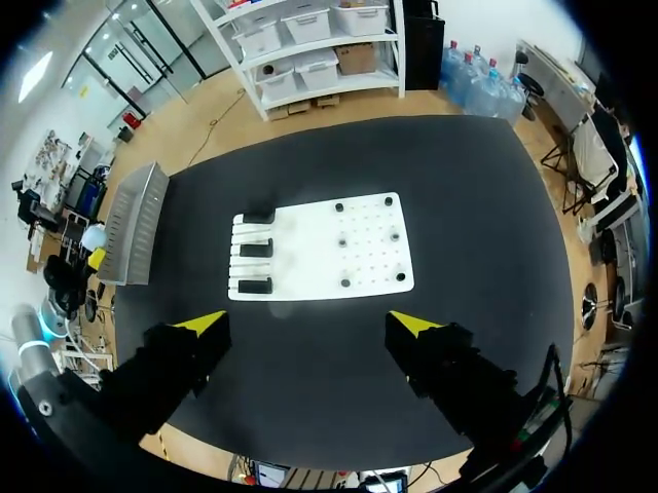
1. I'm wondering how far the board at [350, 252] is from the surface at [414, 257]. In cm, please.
Around 9.9 cm, point to point.
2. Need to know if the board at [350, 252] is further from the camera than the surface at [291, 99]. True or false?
False.
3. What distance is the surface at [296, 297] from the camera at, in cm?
32.0 cm, roughly.
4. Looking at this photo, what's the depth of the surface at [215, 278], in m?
Looks like 0.368 m.
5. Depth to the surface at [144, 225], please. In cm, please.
Roughly 41.7 cm from the viewpoint.
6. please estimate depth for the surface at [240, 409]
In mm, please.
It's about 280 mm away.
